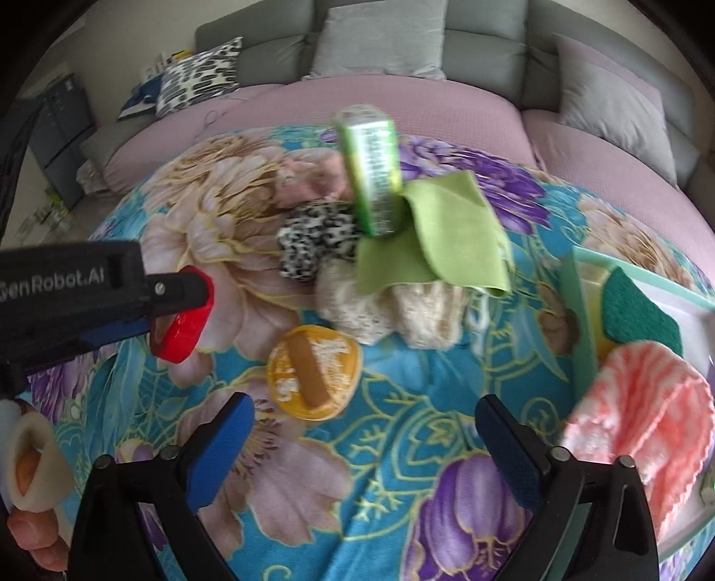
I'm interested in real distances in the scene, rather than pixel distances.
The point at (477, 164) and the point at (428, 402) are 10.4 inches apart.
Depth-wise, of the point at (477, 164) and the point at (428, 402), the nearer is the point at (428, 402).
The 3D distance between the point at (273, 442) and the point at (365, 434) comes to 2.0 inches.
